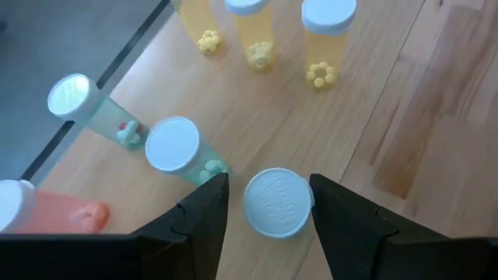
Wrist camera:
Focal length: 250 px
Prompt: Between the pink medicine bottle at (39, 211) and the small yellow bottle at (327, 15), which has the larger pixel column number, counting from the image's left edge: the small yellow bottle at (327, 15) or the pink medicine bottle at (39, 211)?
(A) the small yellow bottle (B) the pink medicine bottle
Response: A

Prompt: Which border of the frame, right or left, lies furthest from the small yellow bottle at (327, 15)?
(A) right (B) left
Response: B

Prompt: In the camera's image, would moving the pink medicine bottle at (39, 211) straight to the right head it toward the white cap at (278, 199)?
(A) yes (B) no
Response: A

